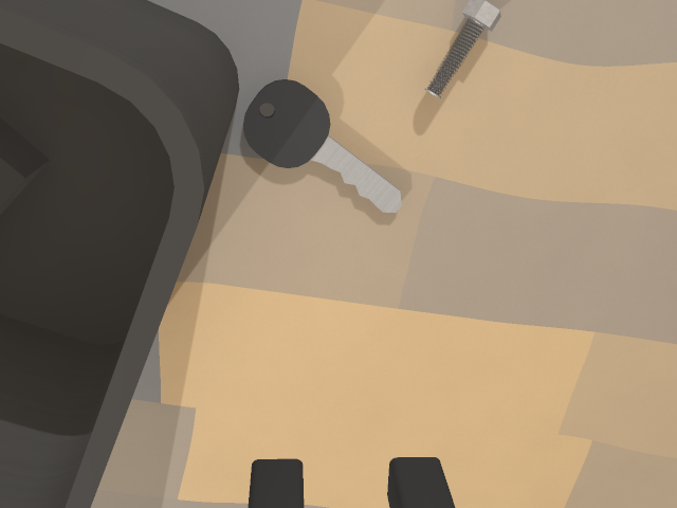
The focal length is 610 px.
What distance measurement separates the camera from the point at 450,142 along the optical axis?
0.547ft

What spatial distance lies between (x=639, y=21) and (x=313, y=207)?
9.6cm

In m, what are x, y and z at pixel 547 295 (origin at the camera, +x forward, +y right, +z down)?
(0.188, 0.063, 0.013)

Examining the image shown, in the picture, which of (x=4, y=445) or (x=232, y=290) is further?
(x=232, y=290)

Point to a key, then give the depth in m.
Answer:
[309,140], 0.159 m

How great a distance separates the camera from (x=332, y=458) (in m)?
0.20

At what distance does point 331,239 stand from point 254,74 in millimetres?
50

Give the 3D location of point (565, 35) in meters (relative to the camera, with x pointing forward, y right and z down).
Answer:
(0.159, 0.058, -0.056)

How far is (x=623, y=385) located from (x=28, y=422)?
0.585 feet

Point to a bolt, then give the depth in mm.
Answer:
[464,41], 152 mm

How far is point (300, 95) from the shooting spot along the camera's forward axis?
155 millimetres

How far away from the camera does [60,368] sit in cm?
16.1

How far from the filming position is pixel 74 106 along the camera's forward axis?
0.15m

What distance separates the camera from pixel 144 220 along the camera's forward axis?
16.3 cm

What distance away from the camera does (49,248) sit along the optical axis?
0.16 m

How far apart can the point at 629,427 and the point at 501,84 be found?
127mm

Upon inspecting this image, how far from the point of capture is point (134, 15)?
10.8 centimetres

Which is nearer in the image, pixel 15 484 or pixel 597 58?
pixel 15 484

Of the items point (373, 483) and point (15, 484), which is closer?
point (15, 484)
